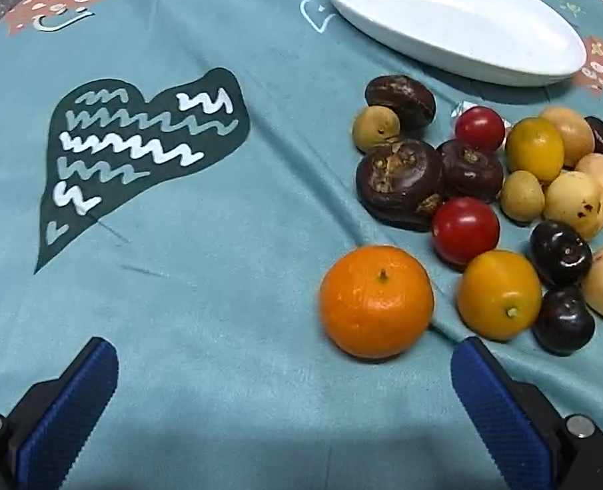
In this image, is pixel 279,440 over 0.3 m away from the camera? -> no
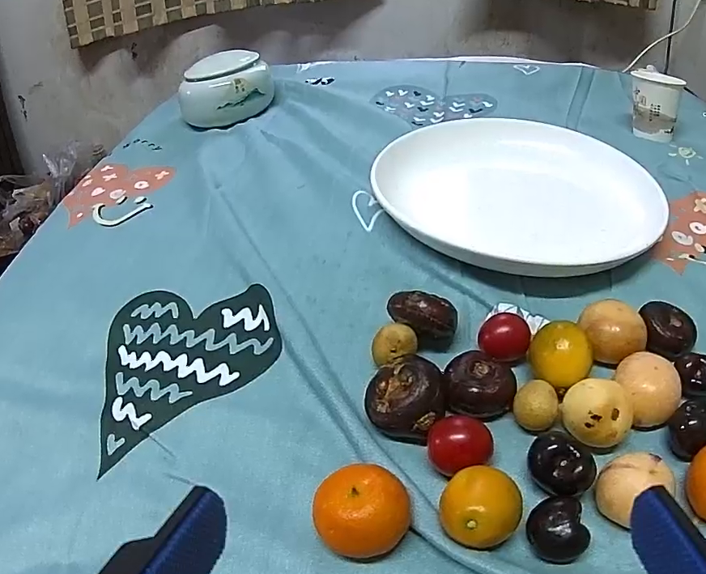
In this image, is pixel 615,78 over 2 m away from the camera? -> no
